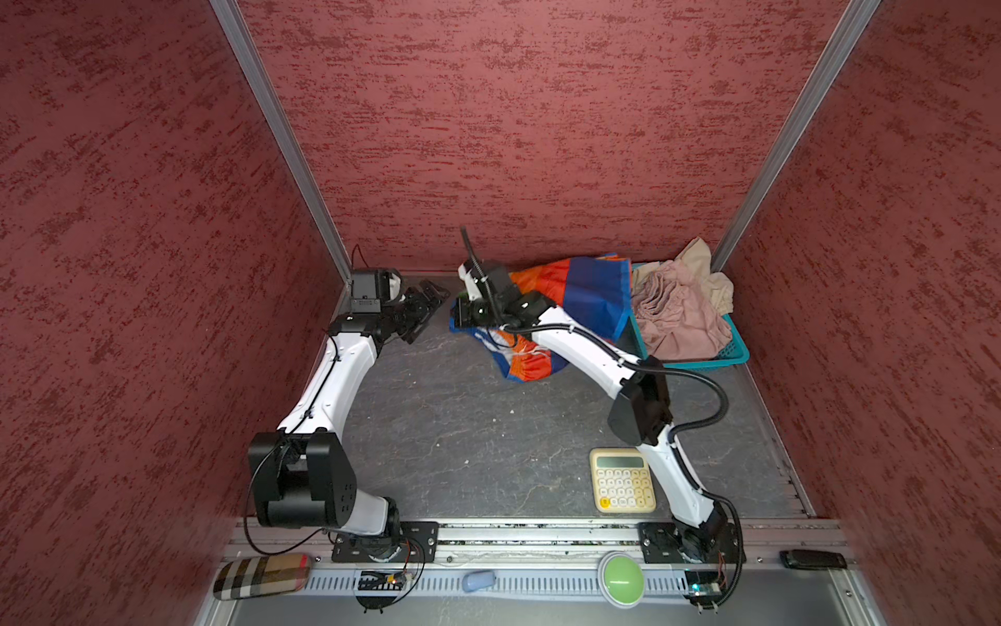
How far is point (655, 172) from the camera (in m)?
1.003
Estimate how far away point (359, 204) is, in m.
1.083
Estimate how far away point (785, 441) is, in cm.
94.3
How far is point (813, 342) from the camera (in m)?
0.857
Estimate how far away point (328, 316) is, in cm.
118.1
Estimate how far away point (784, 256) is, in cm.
95.0
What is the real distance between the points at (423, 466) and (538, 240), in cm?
70.6
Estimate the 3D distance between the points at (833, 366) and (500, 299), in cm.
72.7
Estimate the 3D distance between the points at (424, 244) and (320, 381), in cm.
74.7
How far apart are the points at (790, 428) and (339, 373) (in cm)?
101.6
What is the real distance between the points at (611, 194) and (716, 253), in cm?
43.6
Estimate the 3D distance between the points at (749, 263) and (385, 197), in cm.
106.2
